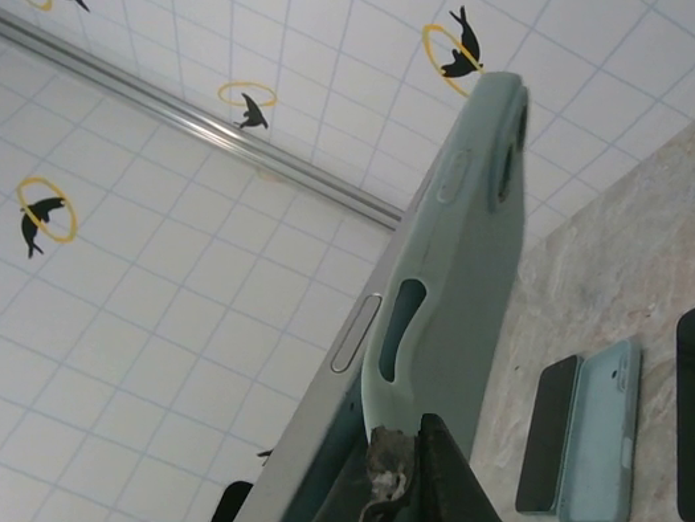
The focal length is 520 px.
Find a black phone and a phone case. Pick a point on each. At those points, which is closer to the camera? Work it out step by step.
Black phone: at (539, 485), depth ≈ 45.4 cm
Phone case: at (595, 502), depth ≈ 38.3 cm
Compare the depths: 38.3 < 45.4
Closer: phone case
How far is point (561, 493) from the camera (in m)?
0.418
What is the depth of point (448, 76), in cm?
60.8
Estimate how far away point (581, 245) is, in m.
0.631
